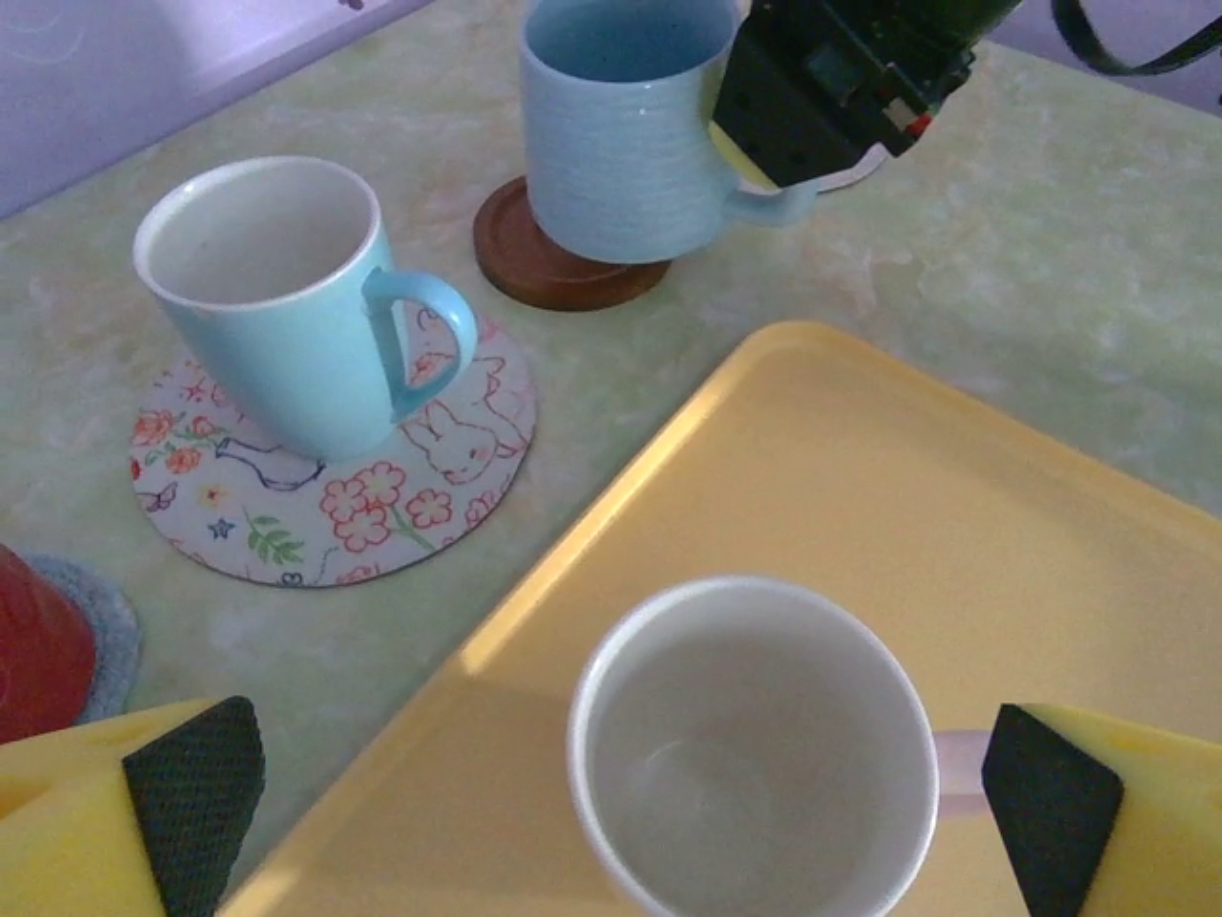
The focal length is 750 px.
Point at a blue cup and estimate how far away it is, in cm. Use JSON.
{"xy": [264, 258], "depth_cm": 29.7}
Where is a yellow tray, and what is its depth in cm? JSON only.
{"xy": [1016, 568], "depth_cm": 30.2}
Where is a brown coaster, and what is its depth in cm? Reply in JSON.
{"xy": [520, 258], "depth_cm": 39.4}
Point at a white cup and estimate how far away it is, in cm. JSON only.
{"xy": [757, 759], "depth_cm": 24.9}
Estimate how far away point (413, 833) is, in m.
0.244
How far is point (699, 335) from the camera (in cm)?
37.8
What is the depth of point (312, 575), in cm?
29.8
